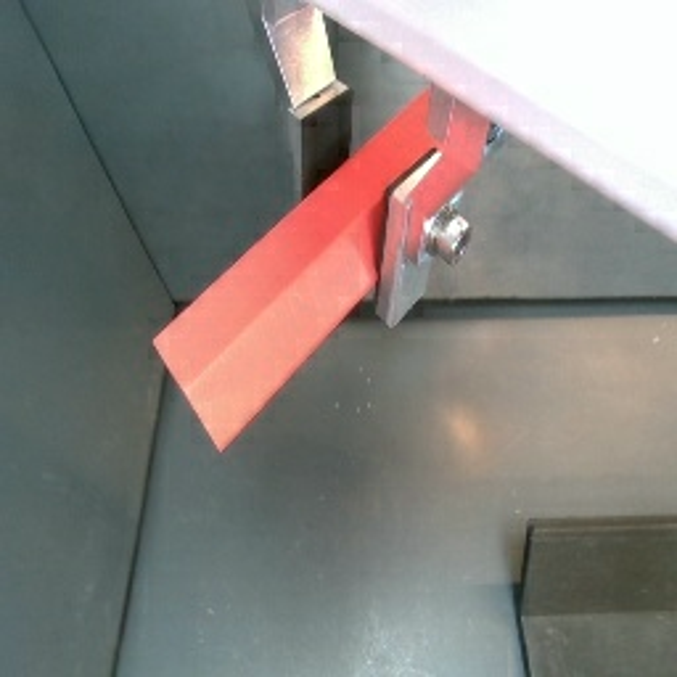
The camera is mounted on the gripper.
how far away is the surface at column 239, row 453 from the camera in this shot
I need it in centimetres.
25.0 centimetres
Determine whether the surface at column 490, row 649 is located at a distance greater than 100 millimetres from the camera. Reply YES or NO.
YES
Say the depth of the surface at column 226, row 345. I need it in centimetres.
11.8 centimetres
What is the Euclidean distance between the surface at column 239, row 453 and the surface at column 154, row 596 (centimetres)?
7.1 centimetres
